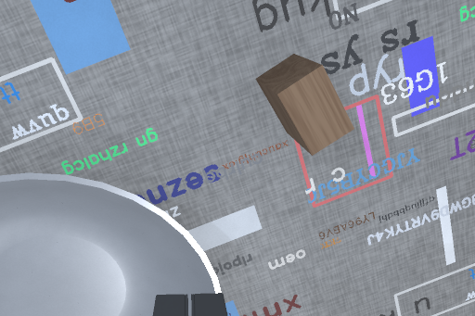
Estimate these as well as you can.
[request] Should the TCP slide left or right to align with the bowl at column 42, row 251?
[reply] Easy: left.
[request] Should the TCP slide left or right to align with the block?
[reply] Easy: right.
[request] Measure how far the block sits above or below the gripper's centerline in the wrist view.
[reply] Just 0.018 meters up.
